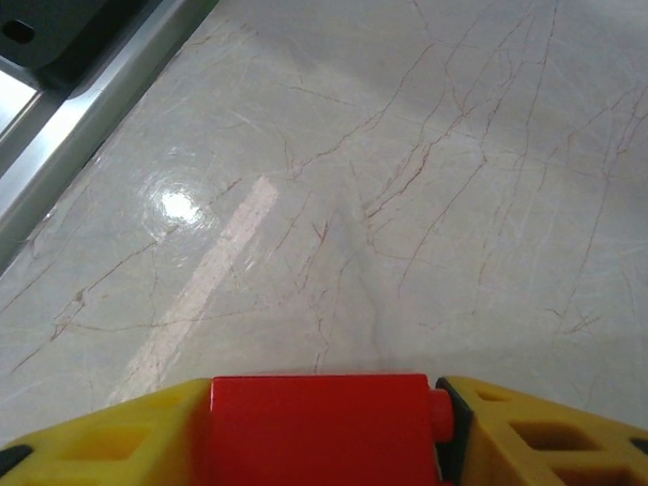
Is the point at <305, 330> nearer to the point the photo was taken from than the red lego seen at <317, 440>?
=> no
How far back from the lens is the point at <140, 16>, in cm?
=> Close to 13.7cm.
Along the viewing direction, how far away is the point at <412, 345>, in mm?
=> Around 106mm.
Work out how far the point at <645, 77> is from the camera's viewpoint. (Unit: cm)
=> 12.3cm or so.
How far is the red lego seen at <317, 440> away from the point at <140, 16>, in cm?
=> Roughly 14.0cm in a straight line.
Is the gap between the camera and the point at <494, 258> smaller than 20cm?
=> yes
